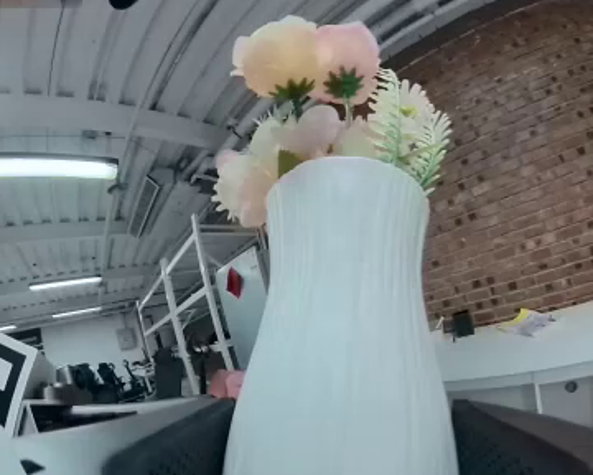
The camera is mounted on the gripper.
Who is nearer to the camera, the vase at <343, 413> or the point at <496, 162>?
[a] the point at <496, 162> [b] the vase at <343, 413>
b
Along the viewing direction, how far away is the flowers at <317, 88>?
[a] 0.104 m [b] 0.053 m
a
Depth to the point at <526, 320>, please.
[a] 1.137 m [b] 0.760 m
b
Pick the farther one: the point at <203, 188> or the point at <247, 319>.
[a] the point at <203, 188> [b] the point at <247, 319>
a
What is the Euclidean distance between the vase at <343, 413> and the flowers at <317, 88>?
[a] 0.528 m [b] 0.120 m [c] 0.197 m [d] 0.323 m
b
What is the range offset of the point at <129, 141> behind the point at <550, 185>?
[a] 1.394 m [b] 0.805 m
a
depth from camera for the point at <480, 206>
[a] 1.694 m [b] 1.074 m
b
